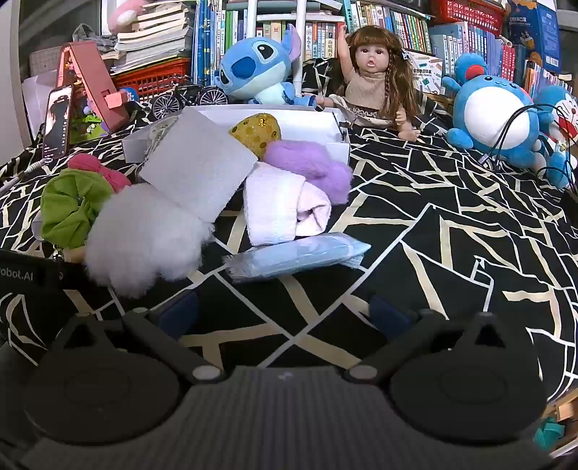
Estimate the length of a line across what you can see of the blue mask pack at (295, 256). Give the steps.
True size ≈ 9.1 cm
Opposite edges: (224, 266), (370, 246)
Apparent size = √((370 − 224)² + (266 − 246)²) = 147 px
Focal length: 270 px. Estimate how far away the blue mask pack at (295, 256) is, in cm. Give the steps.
Depth = focal length × true size / apparent size = 270 × 9.1 / 147 = 16.7 cm
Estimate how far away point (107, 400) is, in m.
0.039
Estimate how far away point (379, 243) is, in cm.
20.1
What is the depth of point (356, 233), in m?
0.211
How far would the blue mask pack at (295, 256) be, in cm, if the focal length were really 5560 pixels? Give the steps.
Depth = focal length × true size / apparent size = 5560 × 9.1 / 147 = 344.2 cm
